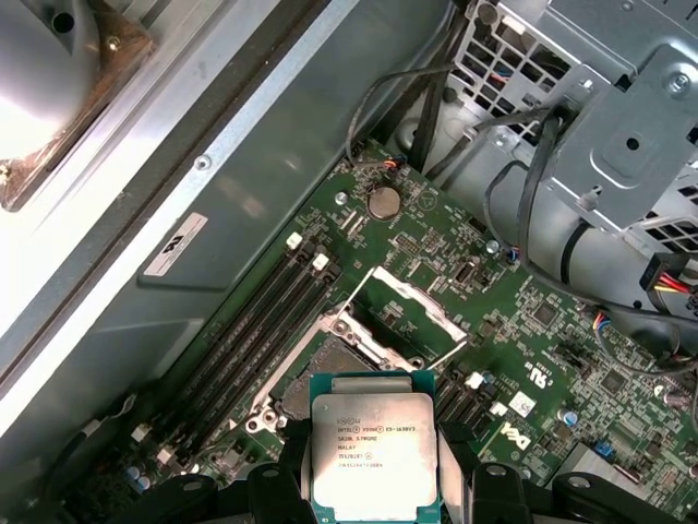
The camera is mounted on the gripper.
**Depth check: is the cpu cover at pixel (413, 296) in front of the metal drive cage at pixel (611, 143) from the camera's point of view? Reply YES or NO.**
NO.

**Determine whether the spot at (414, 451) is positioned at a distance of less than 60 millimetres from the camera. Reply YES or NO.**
NO.

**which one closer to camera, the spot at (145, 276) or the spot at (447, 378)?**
The spot at (145, 276).

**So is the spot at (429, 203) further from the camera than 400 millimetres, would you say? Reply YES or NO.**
NO.

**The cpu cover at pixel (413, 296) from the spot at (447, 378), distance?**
~54 millimetres.

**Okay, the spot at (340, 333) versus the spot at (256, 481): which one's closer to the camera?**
The spot at (256, 481).

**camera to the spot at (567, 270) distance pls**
~274 millimetres.

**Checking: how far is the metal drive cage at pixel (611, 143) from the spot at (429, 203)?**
~108 millimetres.

